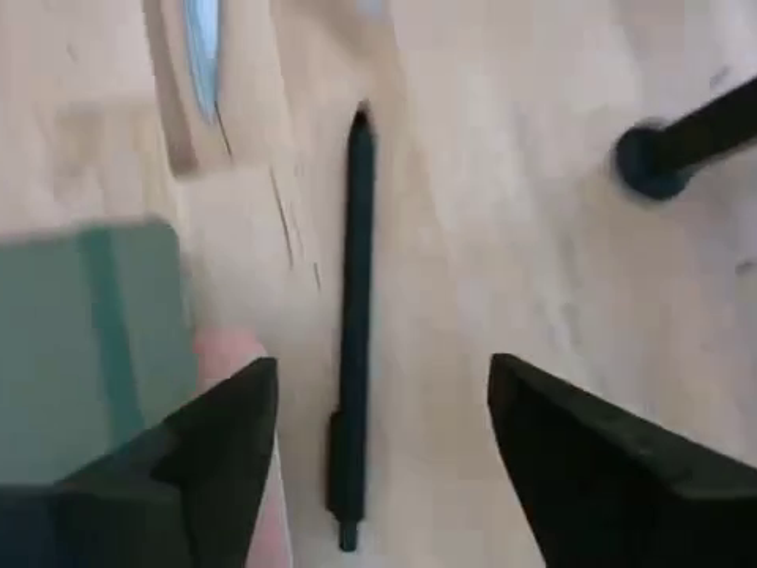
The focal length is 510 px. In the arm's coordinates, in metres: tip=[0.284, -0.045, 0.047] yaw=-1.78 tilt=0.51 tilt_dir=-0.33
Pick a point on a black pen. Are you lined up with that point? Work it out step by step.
Black pen: at (352, 316)
Spot straight below the gripper: (354, 371)
Gap right in the picture ~ -0.001 m
Gap up in the picture ~ 0.017 m
Picture right, in the arm's axes = (cos(yaw), sin(yaw)) = (cos(-1.78), sin(-1.78)) = (-0.208, -0.978)
Picture up, in the arm's axes = (-sin(yaw), cos(yaw)) = (0.978, -0.208)
Move = gap right * picture right + gap up * picture up = -0.001 * (-0.208, -0.978) + 0.017 * (0.978, -0.208) = (0.017, -0.003) m
Goal = tip + move = (0.284, -0.045) + (0.017, -0.003) = (0.301, -0.048) m
Distance to move = sqrt(0.017**2 + (-0.003)**2) = 0.017 m
Lined up (within 0.02 m)? 0.017 < 0.02, so yes
